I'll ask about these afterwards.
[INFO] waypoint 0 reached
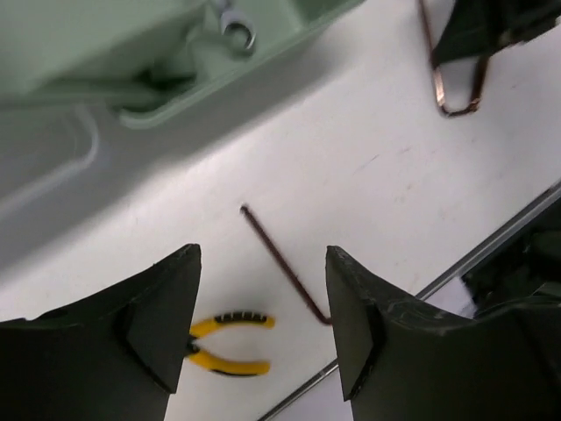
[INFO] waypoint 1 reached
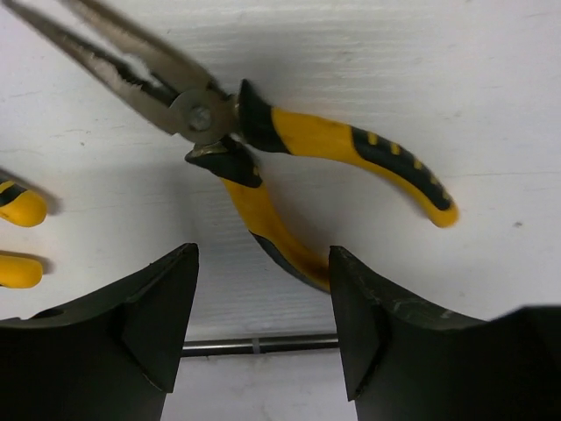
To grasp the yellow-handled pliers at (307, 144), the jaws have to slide right.
